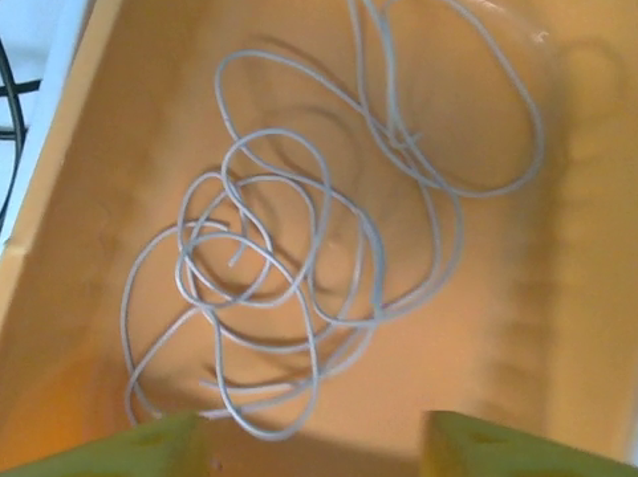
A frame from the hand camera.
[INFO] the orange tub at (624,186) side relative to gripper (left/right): Right.
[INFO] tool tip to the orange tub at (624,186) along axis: 8.5 cm.
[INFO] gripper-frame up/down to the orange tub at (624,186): 1.8 cm up.
